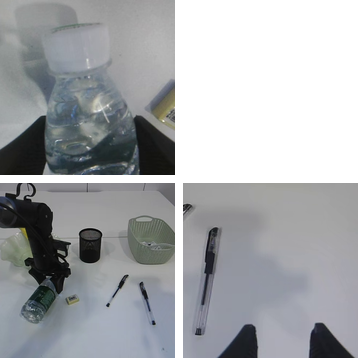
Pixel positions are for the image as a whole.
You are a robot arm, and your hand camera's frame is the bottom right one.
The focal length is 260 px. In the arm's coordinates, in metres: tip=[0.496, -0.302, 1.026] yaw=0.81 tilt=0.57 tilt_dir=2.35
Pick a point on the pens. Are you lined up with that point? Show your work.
Pens: at (206, 279)
Going straight down, the gripper lands at: (274, 321)
Gap right in the image ≈ -0.093 m
Gap up in the image ≈ 0.056 m
Image right, in the arm's axes = (cos(yaw), sin(yaw)) = (cos(0.81), sin(0.81)) = (0.689, 0.724)
Image up, in the arm's axes = (-sin(yaw), cos(yaw)) = (-0.724, 0.689)
Move = gap right · image right + gap up · image up = -0.093 · (0.689, 0.724) + 0.056 · (-0.724, 0.689) = (-0.105, -0.029) m
Goal = tip + move = (0.496, -0.302) + (-0.105, -0.029) = (0.391, -0.331) m
Distance to move = √((-0.105)² + (-0.029)²) = 0.109 m
Lined up (within 0.02 m)? 0.109 ≥ 0.02, so no
